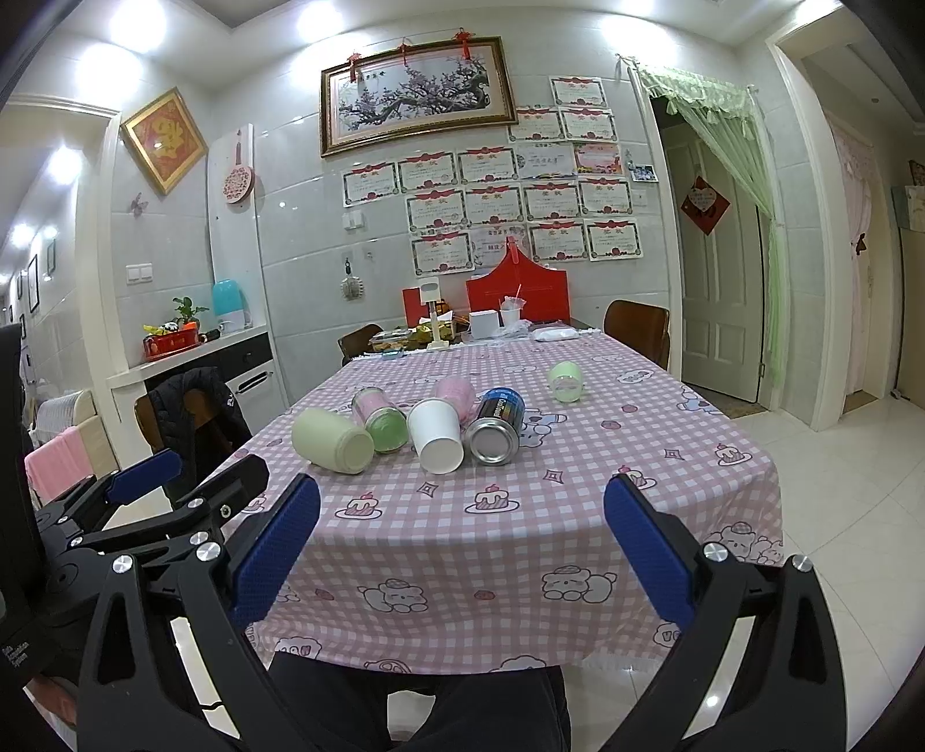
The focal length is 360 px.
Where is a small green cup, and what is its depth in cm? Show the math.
Location: (563, 379)
Endpoints: (548, 386), (583, 378)
Size in pixels = √((583 − 548)² + (386 − 378)²) = 36 px
Actual size ≈ 6.0 cm
Distance from the camera = focal length × actual size / size in pixels = 360 × 6.0 / 36 = 60.0 cm
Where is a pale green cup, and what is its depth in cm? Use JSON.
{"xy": [330, 441], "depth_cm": 42.3}
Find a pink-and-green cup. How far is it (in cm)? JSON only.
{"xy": [378, 417], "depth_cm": 48.2}
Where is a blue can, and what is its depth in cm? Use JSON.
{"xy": [495, 424], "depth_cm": 41.1}
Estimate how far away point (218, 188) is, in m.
1.483
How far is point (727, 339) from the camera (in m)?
2.004
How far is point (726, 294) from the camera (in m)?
1.922
